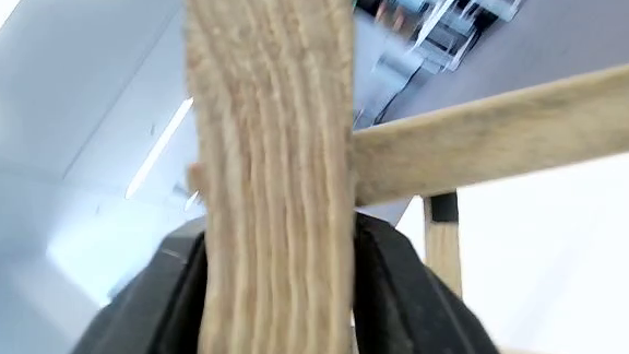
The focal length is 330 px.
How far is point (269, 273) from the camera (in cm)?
6.7
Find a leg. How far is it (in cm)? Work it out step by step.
Pixel: (488, 136)
Opposite edges: (491, 96), (508, 176)
Size in pixels = sqrt((508 - 491)^2 + (176 - 96)^2) = 82 px
True size: about 2.2 cm
Distance from the camera = focal length * true size / size in pixels = 330 * 2.2 / 82 = 8.9 cm
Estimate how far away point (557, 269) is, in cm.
31.7
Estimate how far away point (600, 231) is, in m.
0.297
